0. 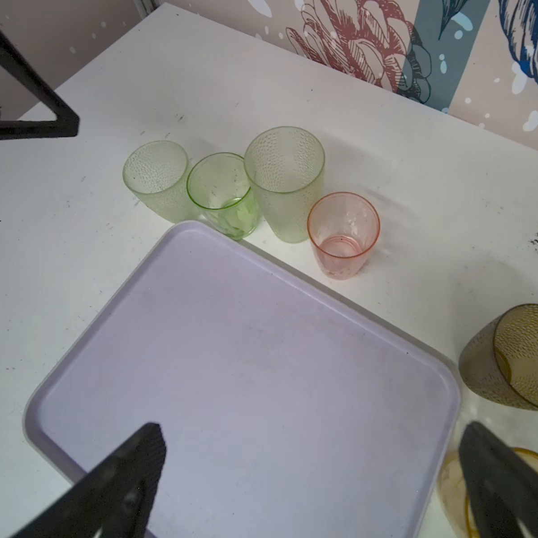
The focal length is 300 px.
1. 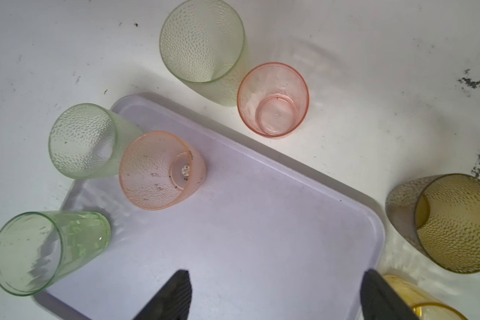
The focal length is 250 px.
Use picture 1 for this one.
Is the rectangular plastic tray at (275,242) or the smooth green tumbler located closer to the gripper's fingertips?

the rectangular plastic tray

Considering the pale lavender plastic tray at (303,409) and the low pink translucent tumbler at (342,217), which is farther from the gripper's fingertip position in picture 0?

the low pink translucent tumbler

